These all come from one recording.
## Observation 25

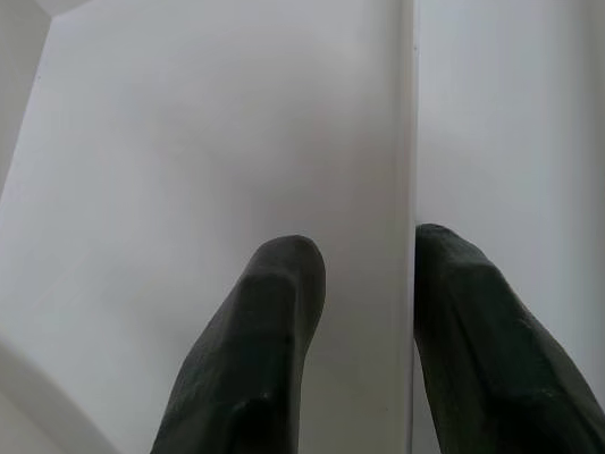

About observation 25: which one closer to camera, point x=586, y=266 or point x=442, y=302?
point x=442, y=302
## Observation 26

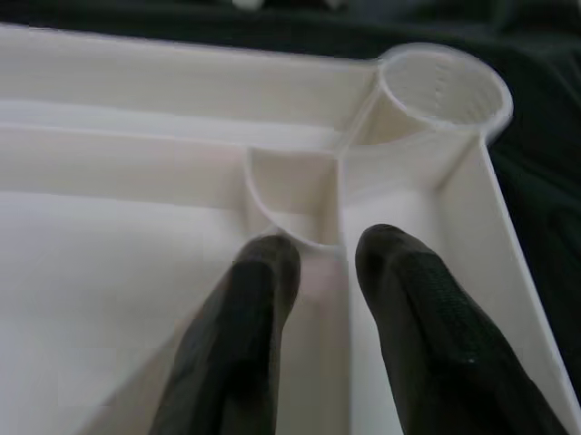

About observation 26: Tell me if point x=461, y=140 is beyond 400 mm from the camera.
No
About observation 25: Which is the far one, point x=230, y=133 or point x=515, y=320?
point x=230, y=133
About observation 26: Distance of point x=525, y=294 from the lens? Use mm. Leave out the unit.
117
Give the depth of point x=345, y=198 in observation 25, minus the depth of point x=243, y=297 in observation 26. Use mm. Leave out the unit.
65
